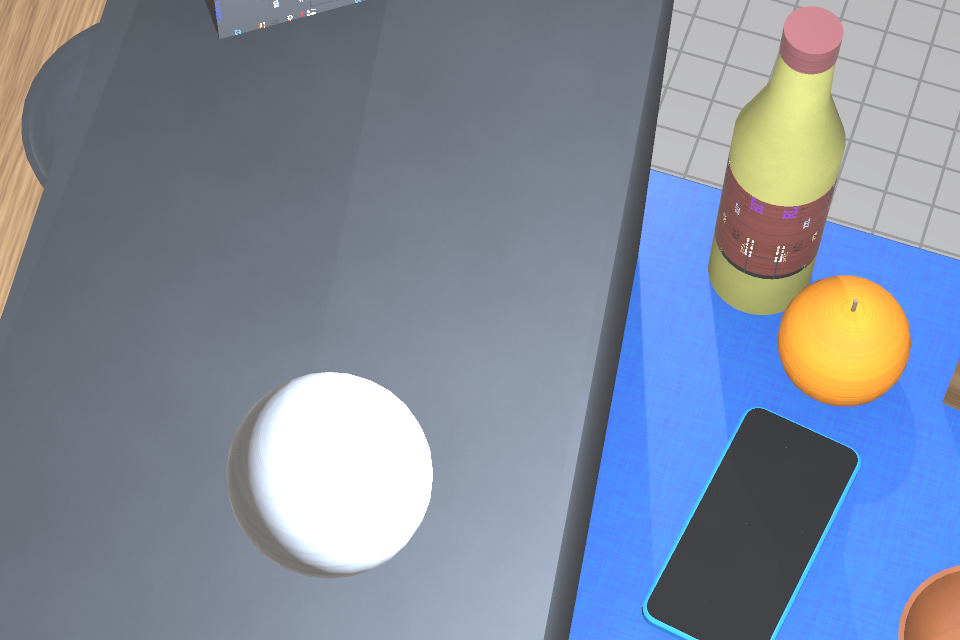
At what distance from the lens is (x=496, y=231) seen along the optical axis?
0.928 m

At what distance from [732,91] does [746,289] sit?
48.22 inches

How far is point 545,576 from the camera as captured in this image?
855 millimetres

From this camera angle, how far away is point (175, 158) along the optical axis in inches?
37.10

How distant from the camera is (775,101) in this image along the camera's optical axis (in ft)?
4.083

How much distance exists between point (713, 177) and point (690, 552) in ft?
4.086

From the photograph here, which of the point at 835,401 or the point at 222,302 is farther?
the point at 835,401

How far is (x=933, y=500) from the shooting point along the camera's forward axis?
133.2 centimetres

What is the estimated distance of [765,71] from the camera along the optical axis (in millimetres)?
2582

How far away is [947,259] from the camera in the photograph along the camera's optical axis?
1411 millimetres

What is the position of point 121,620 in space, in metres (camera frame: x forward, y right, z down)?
(0.844, -0.126, 0.105)

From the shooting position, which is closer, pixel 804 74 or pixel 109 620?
pixel 109 620

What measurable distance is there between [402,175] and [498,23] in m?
0.084

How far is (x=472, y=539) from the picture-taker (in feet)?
2.827

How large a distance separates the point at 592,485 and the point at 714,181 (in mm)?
1318

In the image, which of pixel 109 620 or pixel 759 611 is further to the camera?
pixel 759 611

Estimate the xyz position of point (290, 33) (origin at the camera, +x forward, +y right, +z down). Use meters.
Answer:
(0.974, -0.077, -0.116)
